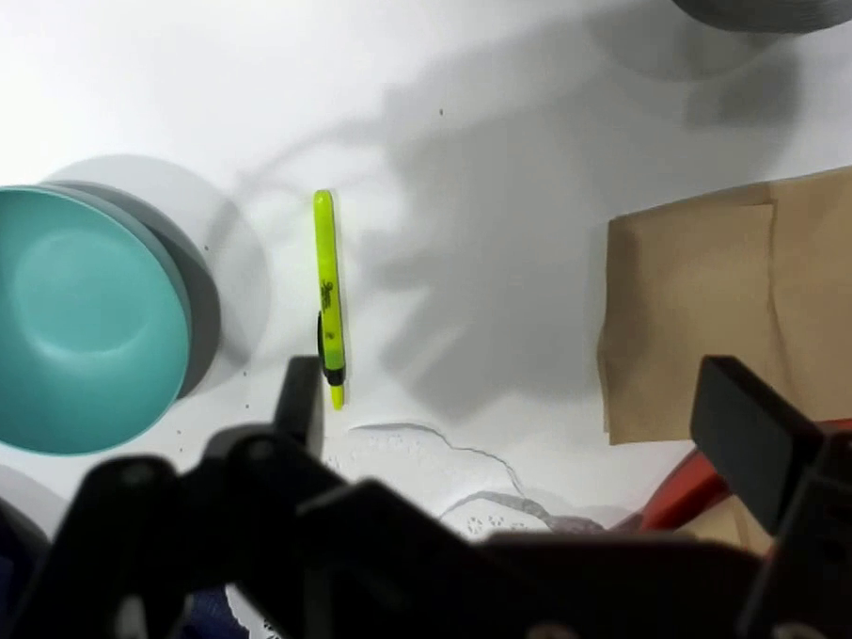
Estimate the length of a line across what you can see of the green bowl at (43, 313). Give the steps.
Actual size ~ 17.2 cm
Edge pixels: (41, 186), (41, 452)
Apparent size = 452 - 186 = 266 px
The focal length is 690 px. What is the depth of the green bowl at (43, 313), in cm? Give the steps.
Depth = focal length * actual size / apparent size = 690 * 17.2 / 266 = 44.6 cm
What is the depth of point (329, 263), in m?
0.464
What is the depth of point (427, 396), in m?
0.517
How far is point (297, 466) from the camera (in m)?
0.111
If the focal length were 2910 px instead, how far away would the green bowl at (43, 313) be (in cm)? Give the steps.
Depth = focal length * actual size / apparent size = 2910 * 17.2 / 266 = 188.2 cm
